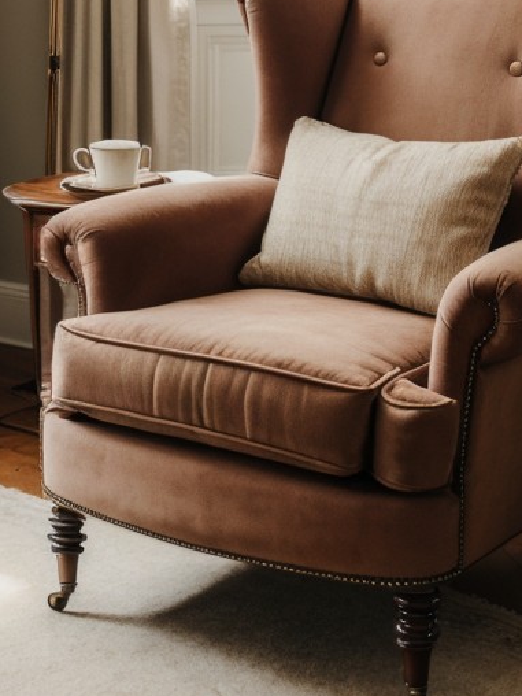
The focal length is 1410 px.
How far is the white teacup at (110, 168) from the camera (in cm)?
287.7
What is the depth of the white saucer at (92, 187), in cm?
289.2
